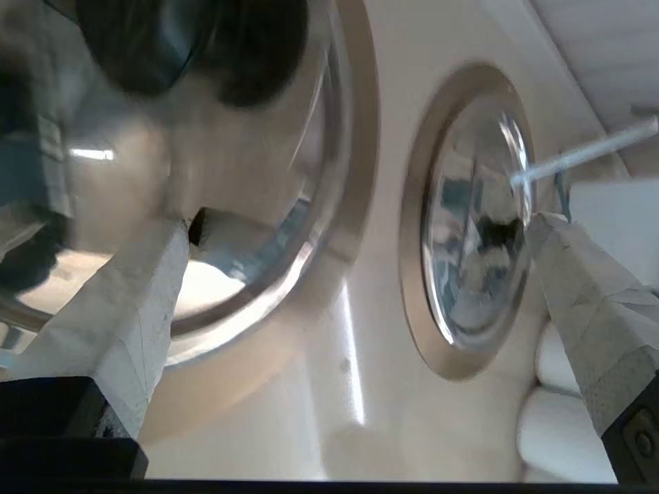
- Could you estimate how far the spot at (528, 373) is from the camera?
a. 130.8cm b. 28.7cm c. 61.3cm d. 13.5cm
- c
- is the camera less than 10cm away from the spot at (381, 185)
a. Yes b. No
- b
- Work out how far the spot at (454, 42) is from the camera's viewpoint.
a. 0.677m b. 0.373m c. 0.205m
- b
